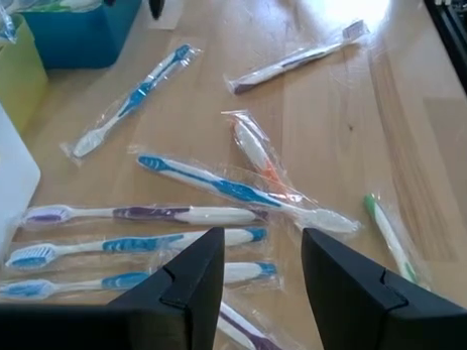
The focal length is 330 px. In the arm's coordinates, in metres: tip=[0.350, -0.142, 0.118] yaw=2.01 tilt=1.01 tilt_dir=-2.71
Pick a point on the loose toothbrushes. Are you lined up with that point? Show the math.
Loose toothbrushes: pixel (208, 182)
Where the gripper would land if lowered vertically: (246, 328)
Error right in the image ≈ -0.027 m
Error up in the image ≈ 0.113 m
Image right, in the arm's axes = (cos(yaw), sin(yaw)) = (cos(2.01), sin(2.01)) = (-0.425, 0.905)
Image up, in the arm's axes = (-sin(yaw), cos(yaw)) = (-0.905, -0.425)
Move = error right · image right + error up · image up = -0.027 · (-0.425, 0.905) + 0.113 · (-0.905, -0.425) = (-0.091, -0.072) m
Goal = tip + move = (0.350, -0.142) + (-0.091, -0.072) = (0.259, -0.214) m
Length of the move = √((-0.091)² + (-0.072)²) = 0.116 m
Lined up (within 0.02 m)? 0.116 ≥ 0.02, so no
